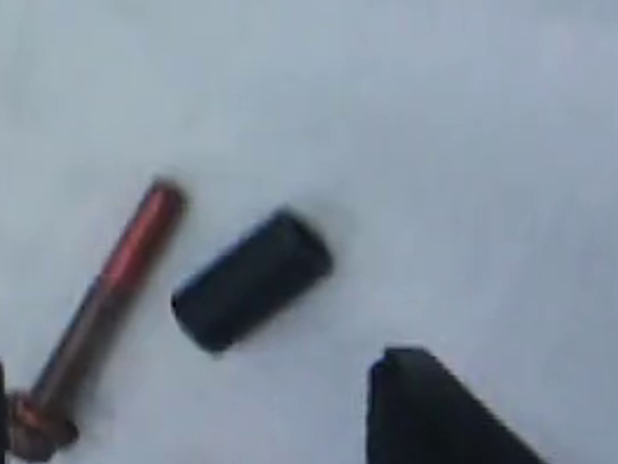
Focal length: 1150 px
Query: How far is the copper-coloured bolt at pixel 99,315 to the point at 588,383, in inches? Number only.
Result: 4
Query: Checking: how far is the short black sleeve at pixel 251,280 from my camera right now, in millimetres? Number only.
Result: 257
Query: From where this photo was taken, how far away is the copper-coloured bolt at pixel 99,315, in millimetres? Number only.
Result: 269
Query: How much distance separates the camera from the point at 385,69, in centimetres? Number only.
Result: 26
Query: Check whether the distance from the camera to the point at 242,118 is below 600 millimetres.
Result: Yes
